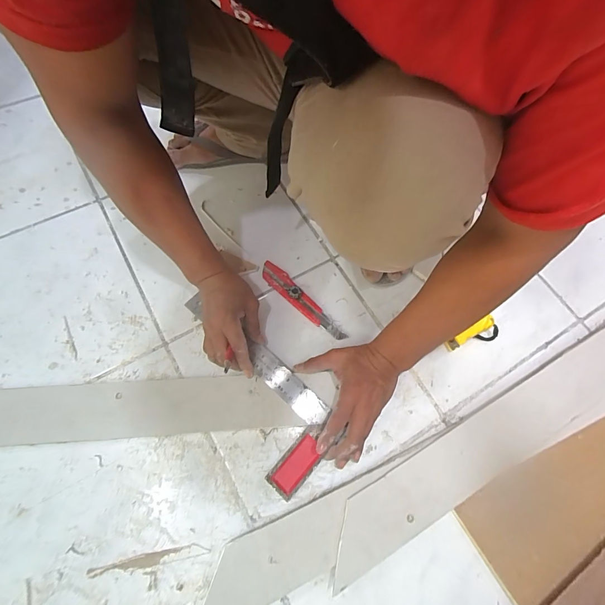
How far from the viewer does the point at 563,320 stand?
550mm

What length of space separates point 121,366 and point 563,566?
0.622m

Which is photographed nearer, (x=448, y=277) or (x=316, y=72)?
(x=316, y=72)

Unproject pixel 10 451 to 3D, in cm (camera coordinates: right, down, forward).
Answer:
(-37.4, 19.1, 43.1)

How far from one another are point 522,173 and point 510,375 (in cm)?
35.7

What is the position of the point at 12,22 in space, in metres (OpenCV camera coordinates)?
(-0.213, -0.206, 0.247)

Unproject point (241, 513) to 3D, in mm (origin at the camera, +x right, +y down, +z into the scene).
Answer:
(-76, 266, 425)

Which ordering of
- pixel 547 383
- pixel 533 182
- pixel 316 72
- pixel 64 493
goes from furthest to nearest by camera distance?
pixel 547 383
pixel 64 493
pixel 316 72
pixel 533 182

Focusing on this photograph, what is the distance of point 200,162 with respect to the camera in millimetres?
608

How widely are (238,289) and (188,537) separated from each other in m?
0.314

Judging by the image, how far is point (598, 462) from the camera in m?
0.462

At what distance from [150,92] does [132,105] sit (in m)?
0.057

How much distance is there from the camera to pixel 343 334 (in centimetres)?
51.8

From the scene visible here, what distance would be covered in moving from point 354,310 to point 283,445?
22.5cm

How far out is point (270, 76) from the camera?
1.364 feet

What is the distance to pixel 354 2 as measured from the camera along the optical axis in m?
0.181

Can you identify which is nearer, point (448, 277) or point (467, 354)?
point (448, 277)

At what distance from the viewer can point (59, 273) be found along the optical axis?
0.523 m

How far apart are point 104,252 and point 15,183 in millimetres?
208

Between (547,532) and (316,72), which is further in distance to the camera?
(547,532)

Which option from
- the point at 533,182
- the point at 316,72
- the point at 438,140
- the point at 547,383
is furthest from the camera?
the point at 547,383

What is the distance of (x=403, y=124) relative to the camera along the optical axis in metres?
0.200

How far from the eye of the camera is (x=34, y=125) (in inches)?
24.80
